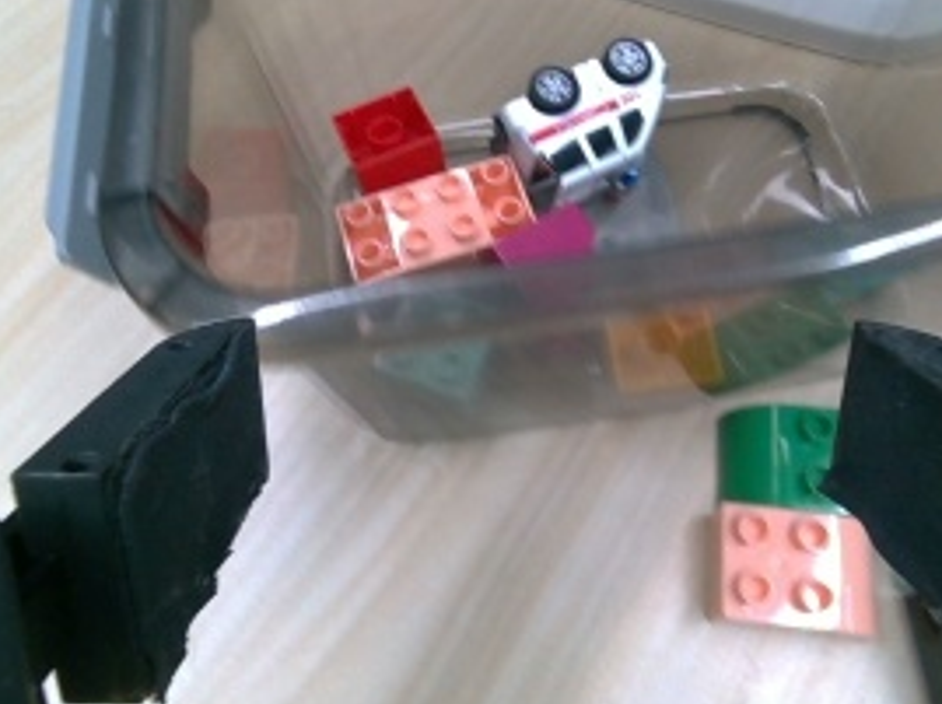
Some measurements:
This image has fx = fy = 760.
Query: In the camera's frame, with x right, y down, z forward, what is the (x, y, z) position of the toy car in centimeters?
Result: (3.4, -7.0, 25.2)
